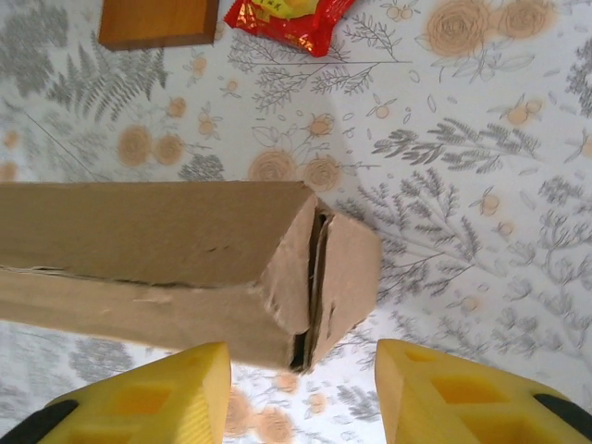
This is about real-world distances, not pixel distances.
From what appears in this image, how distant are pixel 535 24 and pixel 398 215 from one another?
0.16 m

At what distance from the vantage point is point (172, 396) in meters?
0.07

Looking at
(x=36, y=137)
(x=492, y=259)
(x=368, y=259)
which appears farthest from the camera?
(x=36, y=137)

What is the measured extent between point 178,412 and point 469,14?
29.9 centimetres

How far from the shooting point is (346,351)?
0.26 m

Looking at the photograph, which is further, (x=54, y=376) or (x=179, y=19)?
(x=54, y=376)

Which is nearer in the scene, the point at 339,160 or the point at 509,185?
the point at 509,185

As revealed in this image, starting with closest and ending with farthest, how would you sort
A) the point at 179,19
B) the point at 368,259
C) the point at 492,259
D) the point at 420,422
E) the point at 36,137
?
the point at 420,422
the point at 368,259
the point at 492,259
the point at 179,19
the point at 36,137

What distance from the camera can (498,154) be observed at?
0.24 metres

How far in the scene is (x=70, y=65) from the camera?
377 millimetres

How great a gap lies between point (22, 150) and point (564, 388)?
1.732ft

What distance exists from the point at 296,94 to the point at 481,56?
0.14 metres

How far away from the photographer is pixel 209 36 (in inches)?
12.34

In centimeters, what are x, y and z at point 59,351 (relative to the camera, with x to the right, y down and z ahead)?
(-23.5, 12.8, 35.2)

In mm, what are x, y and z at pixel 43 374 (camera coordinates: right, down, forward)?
(-255, 152, 356)

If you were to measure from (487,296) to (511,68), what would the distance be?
154 mm

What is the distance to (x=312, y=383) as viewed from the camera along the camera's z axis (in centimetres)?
27.0

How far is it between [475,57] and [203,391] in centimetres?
27.3

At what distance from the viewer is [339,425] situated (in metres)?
0.26

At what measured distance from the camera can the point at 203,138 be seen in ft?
1.04

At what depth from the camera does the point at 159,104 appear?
33.5 centimetres

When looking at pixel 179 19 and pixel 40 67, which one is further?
pixel 40 67

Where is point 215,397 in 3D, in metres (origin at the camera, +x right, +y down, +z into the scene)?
(-0.018, 0.038, 0.078)
